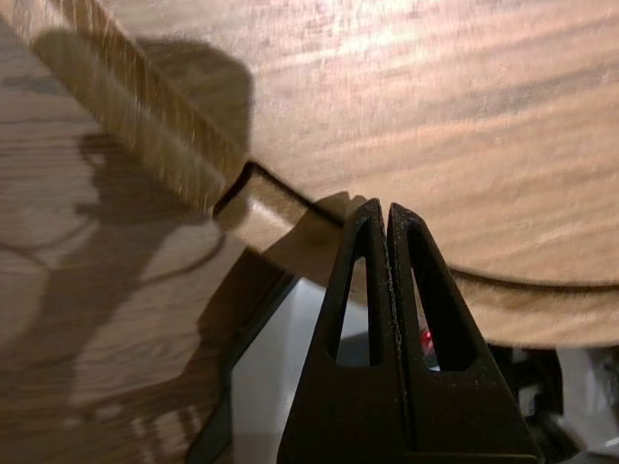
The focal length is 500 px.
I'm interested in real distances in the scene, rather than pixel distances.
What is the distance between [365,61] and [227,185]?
2.08 inches

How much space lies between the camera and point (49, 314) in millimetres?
767

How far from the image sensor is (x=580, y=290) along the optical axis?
0.163 m

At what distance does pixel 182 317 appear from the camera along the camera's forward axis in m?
0.794

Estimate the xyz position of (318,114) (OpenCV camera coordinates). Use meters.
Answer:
(0.003, -0.034, 0.144)

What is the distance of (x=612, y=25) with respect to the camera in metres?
0.150

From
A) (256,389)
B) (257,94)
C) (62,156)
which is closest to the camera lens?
(257,94)

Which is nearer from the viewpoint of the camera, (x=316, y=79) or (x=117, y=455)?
(x=316, y=79)

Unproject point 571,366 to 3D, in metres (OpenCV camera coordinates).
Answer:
(0.299, 0.154, 0.550)

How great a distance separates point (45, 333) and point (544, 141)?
79.8cm

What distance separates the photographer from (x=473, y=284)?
0.157 metres

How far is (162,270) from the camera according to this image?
0.772 metres

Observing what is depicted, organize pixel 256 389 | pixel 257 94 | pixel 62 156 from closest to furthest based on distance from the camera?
1. pixel 257 94
2. pixel 256 389
3. pixel 62 156

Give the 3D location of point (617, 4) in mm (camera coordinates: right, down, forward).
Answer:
(96, -71, 148)

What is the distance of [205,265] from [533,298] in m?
0.664

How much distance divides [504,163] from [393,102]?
1.66 inches

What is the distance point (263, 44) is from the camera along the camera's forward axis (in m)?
0.136

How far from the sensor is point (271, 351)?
0.538m

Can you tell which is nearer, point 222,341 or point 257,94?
point 257,94

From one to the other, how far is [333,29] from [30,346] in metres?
0.801

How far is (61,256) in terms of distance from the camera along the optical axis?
75.2cm

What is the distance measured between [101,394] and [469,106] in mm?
820

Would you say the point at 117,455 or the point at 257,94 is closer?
the point at 257,94
